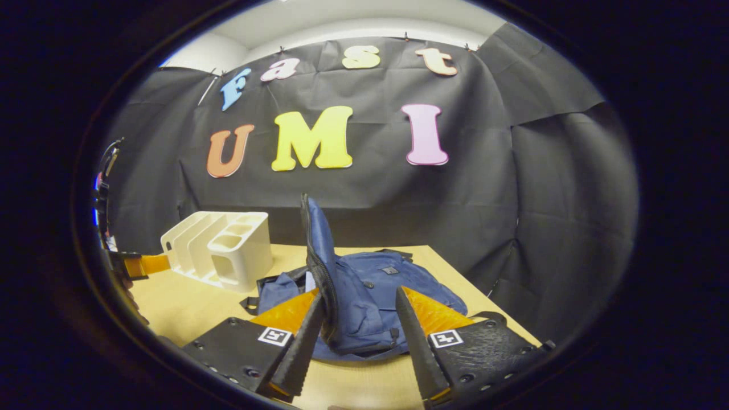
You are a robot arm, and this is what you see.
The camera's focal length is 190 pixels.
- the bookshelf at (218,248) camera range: 34.3 centimetres.
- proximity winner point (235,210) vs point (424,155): Point (424,155).
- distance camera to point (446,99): 58.1 centimetres.
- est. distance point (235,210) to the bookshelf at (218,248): 52.4 centimetres.
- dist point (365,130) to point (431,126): 26.4 centimetres.
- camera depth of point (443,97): 58.1 centimetres.
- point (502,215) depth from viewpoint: 62.0 centimetres.
